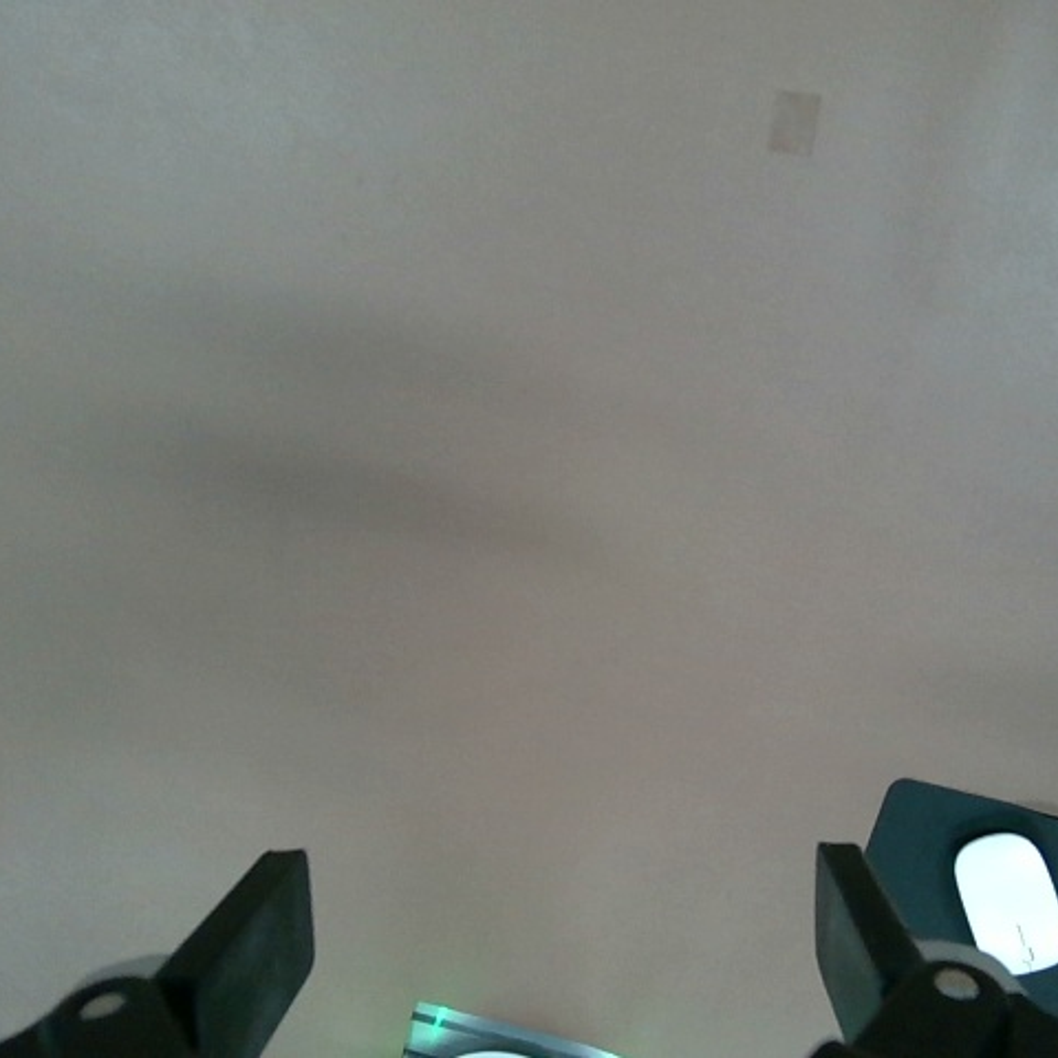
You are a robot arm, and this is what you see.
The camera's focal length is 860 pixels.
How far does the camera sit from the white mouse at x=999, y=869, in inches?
Around 21.3 in.
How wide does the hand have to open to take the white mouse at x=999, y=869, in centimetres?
Around 5.7 cm.
